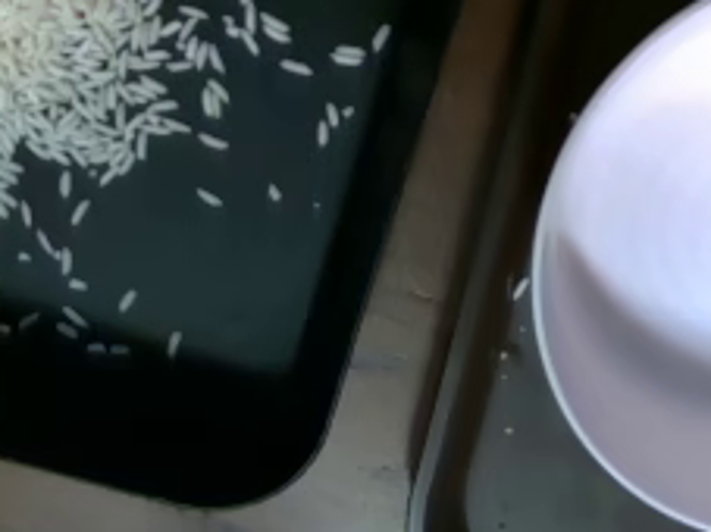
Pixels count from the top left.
Input: Looking at this photo, what's the depth of the surface at (336,433)?
Output: Close to 25.8 cm.
Input: Looking at this photo, what's the depth of the surface at (336,492)?
Output: Close to 26.2 cm.
Input: Looking at this photo, what's the depth of the surface at (230,292)?
Output: Close to 24.6 cm.
